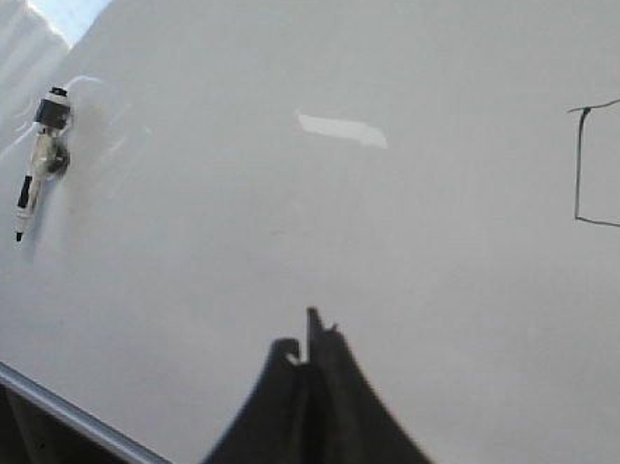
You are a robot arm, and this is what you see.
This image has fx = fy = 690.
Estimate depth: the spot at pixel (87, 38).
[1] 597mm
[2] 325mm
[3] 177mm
1
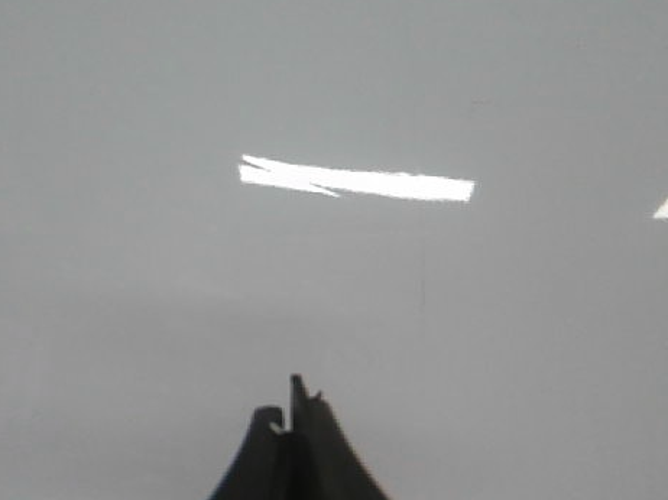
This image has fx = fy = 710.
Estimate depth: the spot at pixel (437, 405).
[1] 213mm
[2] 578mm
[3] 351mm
3
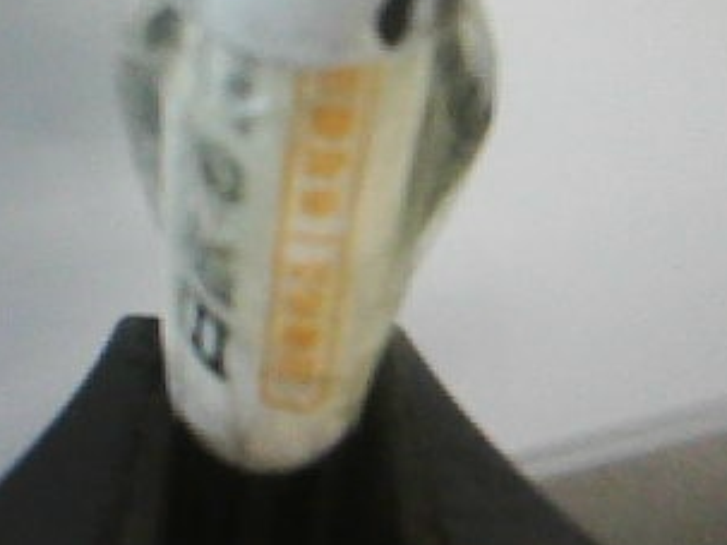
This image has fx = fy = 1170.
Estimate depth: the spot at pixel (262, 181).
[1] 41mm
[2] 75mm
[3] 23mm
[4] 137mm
2
